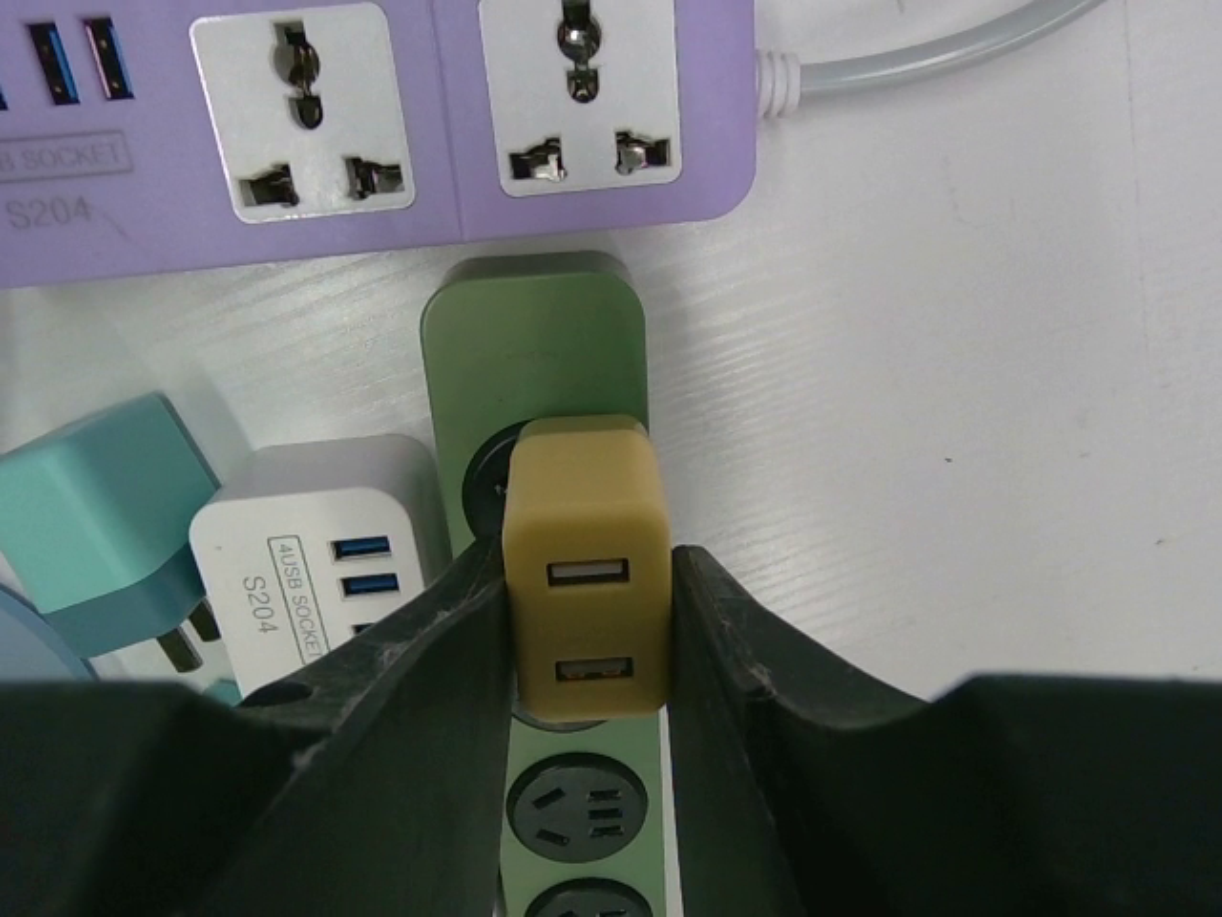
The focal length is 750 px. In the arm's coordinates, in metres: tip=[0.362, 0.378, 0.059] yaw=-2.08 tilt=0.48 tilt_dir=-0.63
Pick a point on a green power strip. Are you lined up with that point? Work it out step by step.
Green power strip: pixel (527, 339)
Where the gripper would land: (585, 460)
Gap right in the image ≈ -0.012 m
Gap up in the image ≈ 0.038 m
Image right, in the arm's axes = (cos(yaw), sin(yaw)) = (cos(-2.08), sin(-2.08)) = (-0.487, -0.873)
Image up, in the arm's axes = (-sin(yaw), cos(yaw)) = (0.873, -0.487)
Move = gap right × image right + gap up × image up = -0.012 × (-0.487, -0.873) + 0.038 × (0.873, -0.487) = (0.039, -0.008) m
Target = tip + move = (0.362, 0.378) + (0.039, -0.008) = (0.401, 0.370) m
Distance to move = √(0.039² + (-0.008)²) = 0.040 m
Lined up (within 0.02 m)? 0.040 ≥ 0.02, so no
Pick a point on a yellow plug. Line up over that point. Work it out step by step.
Yellow plug: pixel (587, 524)
Where the gripper would land: (585, 460)
Gap right in the image ≈ -0.002 m
Gap up in the image ≈ 0.020 m (measured in the arm's xy plane; from this camera angle, the point appears below the landing spot)
Image right, in the arm's axes = (cos(yaw), sin(yaw)) = (cos(-2.08), sin(-2.08)) = (-0.487, -0.873)
Image up, in the arm's axes = (-sin(yaw), cos(yaw)) = (0.873, -0.487)
Move = gap right × image right + gap up × image up = -0.002 × (-0.487, -0.873) + 0.020 × (0.873, -0.487) = (0.018, -0.008) m
Target = tip + move = (0.362, 0.378) + (0.018, -0.008) = (0.380, 0.370) m
Distance to move = √(0.018² + (-0.008)²) = 0.01970 m
Lined up to begin with (within 0.02 m)? 0.01970 < 0.02, so yes
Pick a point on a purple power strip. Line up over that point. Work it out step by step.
Purple power strip: pixel (111, 182)
Where the gripper would land: (585, 460)
Gap right in the image ≈ -0.086 m
Gap up in the image ≈ 0.068 m
Image right, in the arm's axes = (cos(yaw), sin(yaw)) = (cos(-2.08), sin(-2.08)) = (-0.487, -0.873)
Image up, in the arm's axes = (-sin(yaw), cos(yaw)) = (0.873, -0.487)
Move = gap right × image right + gap up × image up = -0.086 × (-0.487, -0.873) + 0.068 × (0.873, -0.487) = (0.101, 0.042) m
Target = tip + move = (0.362, 0.378) + (0.101, 0.042) = (0.463, 0.420) m
Distance to move = √(0.101² + 0.042²) = 0.109 m
Lined up to begin with (within 0.02 m)? 0.109 ≥ 0.02, so no
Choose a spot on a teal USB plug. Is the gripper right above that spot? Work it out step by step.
Teal USB plug: pixel (104, 495)
Where the gripper would land: (585, 460)
Gap right in the image ≈ -0.098 m
Gap up in the image ≈ 0.009 m (measured in the arm's xy plane; from this camera angle, the point appears below the landing spot)
Image right, in the arm's axes = (cos(yaw), sin(yaw)) = (cos(-2.08), sin(-2.08)) = (-0.487, -0.873)
Image up, in the arm's axes = (-sin(yaw), cos(yaw)) = (0.873, -0.487)
Move = gap right × image right + gap up × image up = -0.098 × (-0.487, -0.873) + 0.009 × (0.873, -0.487) = (0.056, 0.081) m
Target = tip + move = (0.362, 0.378) + (0.056, 0.081) = (0.418, 0.459) m
Distance to move = √(0.056² + 0.081²) = 0.098 m
Lined up (within 0.02 m)? 0.098 ≥ 0.02, so no
